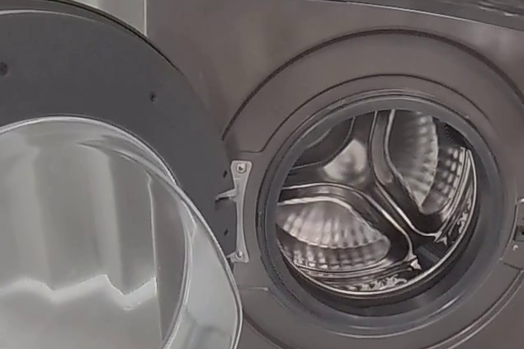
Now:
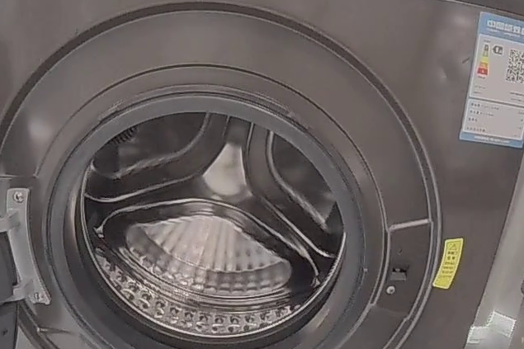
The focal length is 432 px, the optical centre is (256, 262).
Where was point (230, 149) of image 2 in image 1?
[355, 144]
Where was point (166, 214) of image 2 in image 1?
[297, 195]
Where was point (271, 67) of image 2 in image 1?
[457, 82]
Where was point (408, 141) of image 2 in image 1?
out of view
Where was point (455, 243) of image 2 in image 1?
out of view
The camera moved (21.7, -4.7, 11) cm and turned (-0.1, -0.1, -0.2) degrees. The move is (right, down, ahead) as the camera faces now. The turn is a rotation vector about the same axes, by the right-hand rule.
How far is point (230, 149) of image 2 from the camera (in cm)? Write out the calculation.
Match in image 1: (355, 144)
Lens distortion: small
Corrected for the turn = (355, 144) rotated by (0.1, 0.1, 0.2) degrees = (356, 143)
Parallax in x = 356 - 230 = 126 px
Pixels from centre = 356 - 256 = 100 px
Depth = (focal length · move right - pixels from centre · move ahead) / parallax = (432 · 21.7 - 100 · 11) / 126 = (9374.4 - 1100) / 126 = 8274.4 / 126 = 65.7 cm
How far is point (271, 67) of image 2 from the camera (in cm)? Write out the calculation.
Match in image 1: (457, 82)
Lens distortion: too large to triangulate
Estimated depth ≈ 33.1 cm
